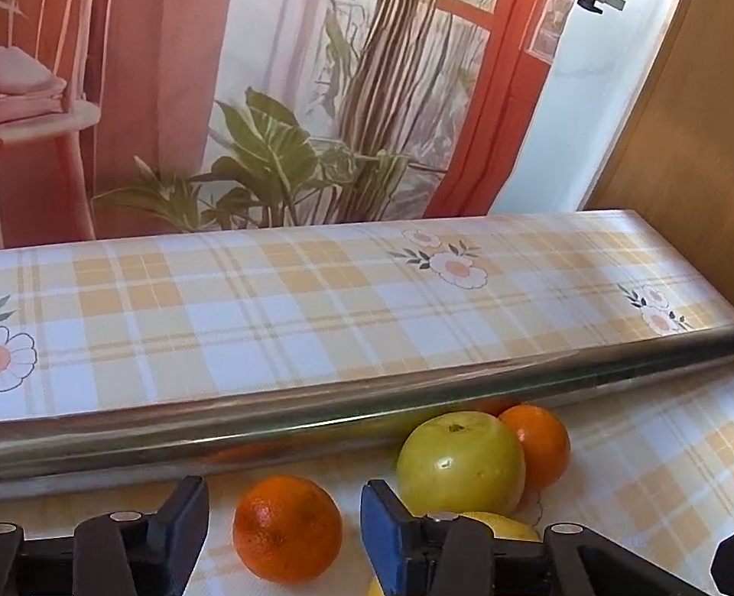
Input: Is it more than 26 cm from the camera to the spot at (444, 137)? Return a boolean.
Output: True
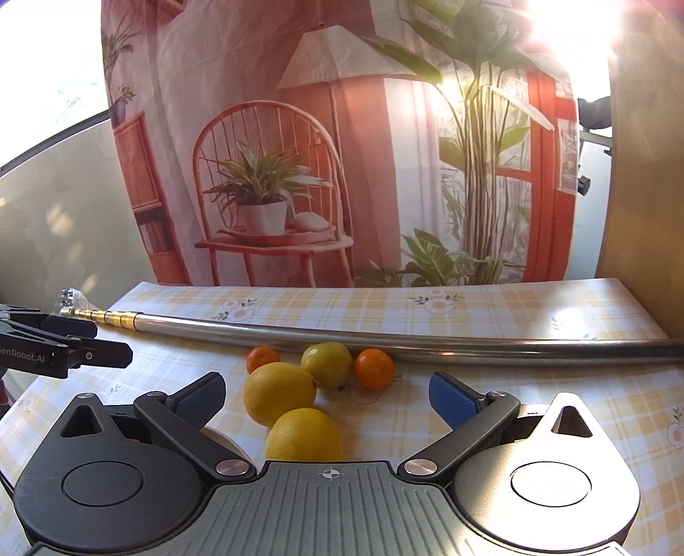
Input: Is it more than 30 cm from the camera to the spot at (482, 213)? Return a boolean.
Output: True
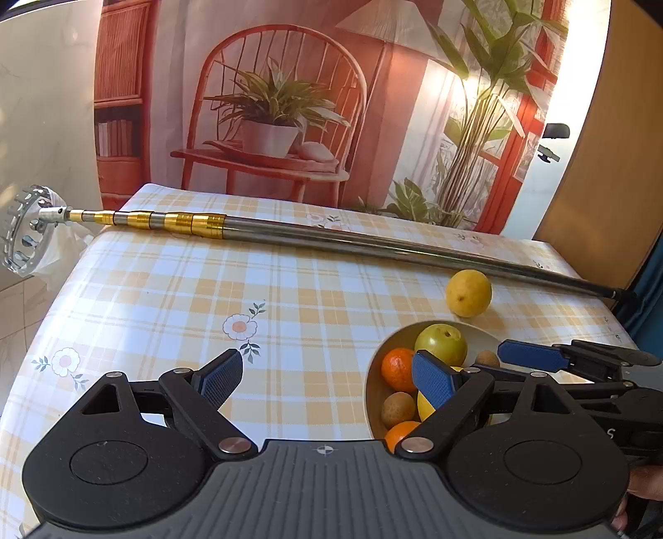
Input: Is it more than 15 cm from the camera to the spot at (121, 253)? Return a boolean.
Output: True
